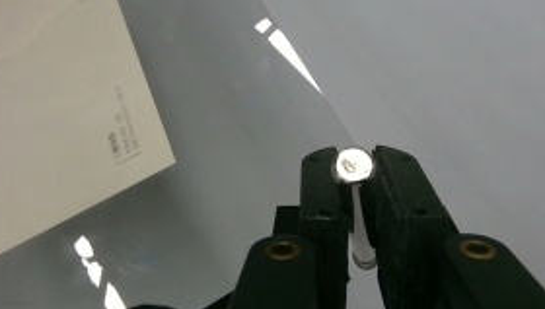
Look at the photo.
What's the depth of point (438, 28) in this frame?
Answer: Approximately 25.2 centimeters.
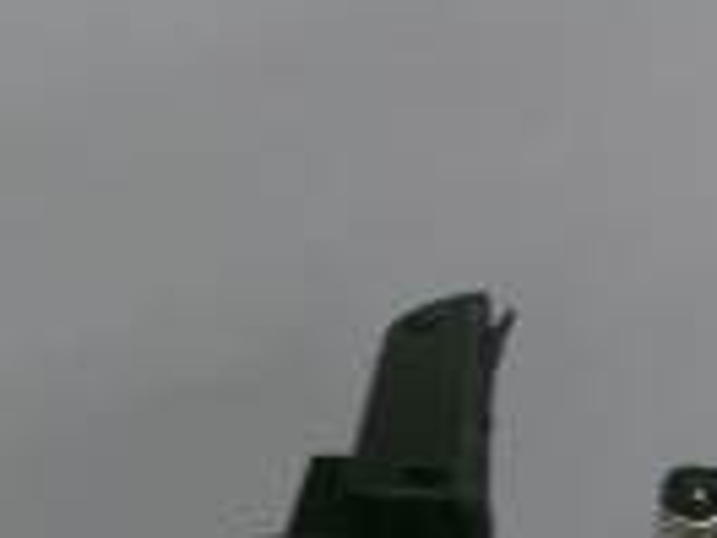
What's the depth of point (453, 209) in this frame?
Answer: Approximately 18.6 centimeters.
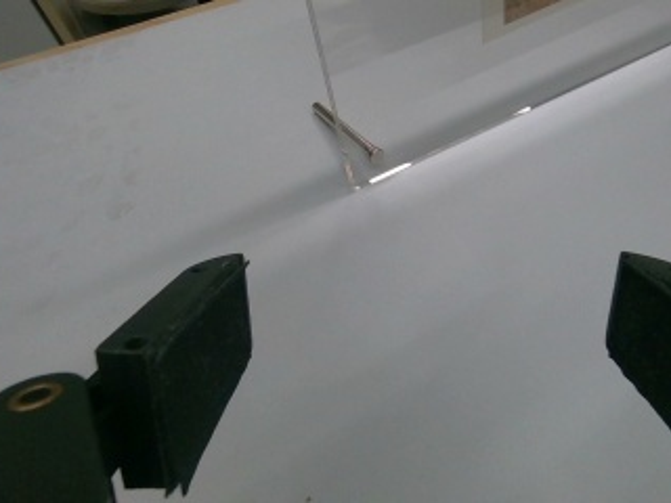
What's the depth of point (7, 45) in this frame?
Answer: Approximately 112.0 centimeters.
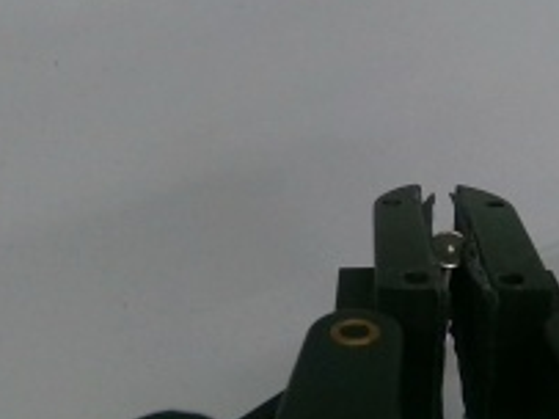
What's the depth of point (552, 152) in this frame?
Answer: Approximately 15.9 centimeters.
